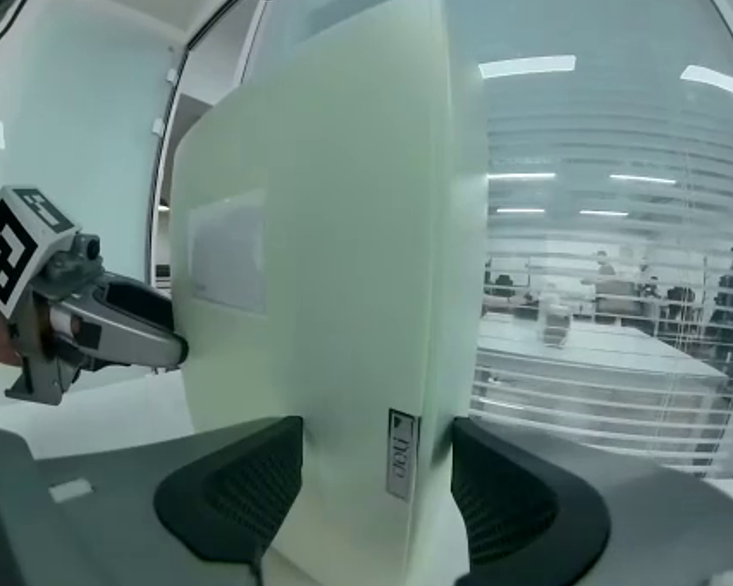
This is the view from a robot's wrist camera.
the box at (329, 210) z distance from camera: 9 centimetres
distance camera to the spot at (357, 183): 8 centimetres
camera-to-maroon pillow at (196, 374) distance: No maroon pillow visible
